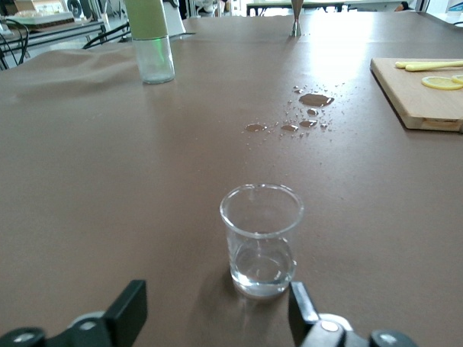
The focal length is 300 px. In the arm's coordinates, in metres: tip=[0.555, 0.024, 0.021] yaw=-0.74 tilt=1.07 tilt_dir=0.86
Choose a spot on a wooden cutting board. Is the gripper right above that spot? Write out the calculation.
Wooden cutting board: at (422, 107)
Going straight down, the gripper lands at: (223, 317)
Offset right in the image: about 0.260 m
Offset up in the image: about 0.280 m
Image right, in the arm's axes = (cos(yaw), sin(yaw)) = (cos(-0.74), sin(-0.74)) = (0.738, -0.674)
Image up, in the arm's axes = (-sin(yaw), cos(yaw)) = (0.674, 0.738)
Move = offset right * image right + offset up * image up = 0.260 * (0.738, -0.674) + 0.280 * (0.674, 0.738) = (0.381, 0.031) m
New position = tip + move = (0.555, 0.024) + (0.381, 0.031) = (0.936, 0.055) m
Length of the move = sqrt(0.381^2 + 0.031^2) = 0.382 m
Lined up (within 0.02 m)? 0.382 >= 0.02, so no
